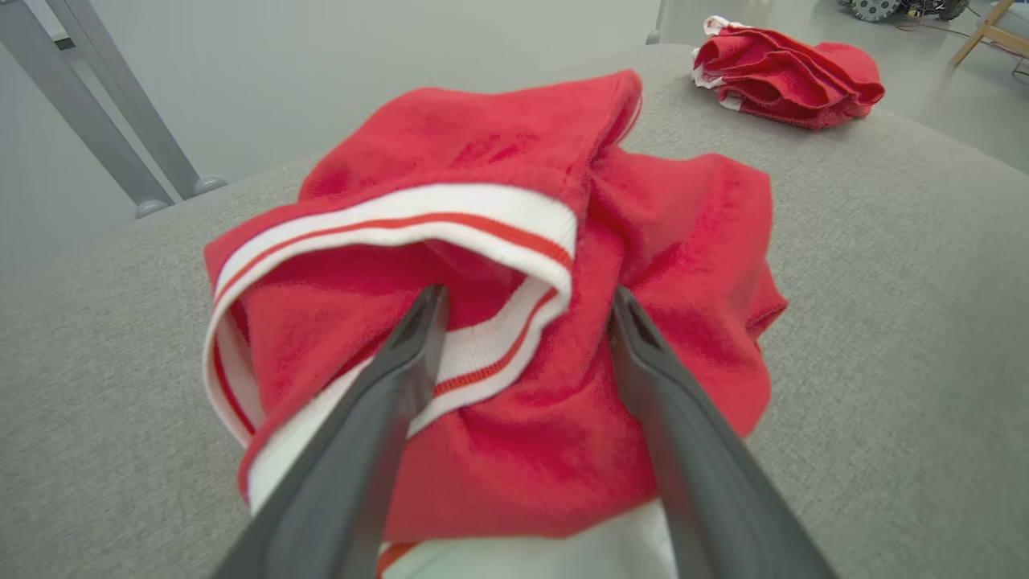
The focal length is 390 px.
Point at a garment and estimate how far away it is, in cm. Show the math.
Pixel: (788, 81)
Endpoints: (694, 57), (881, 98)
Apparent size = √((881 − 694)² + (98 − 57)²) = 191 px
True size ≈ 14.6 cm
Distance = focal length × true size ÷ apparent size = 390 × 14.6 ÷ 191 = 29.8 cm
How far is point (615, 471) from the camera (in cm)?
8.6
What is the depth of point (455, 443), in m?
0.086
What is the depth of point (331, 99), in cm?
56.6
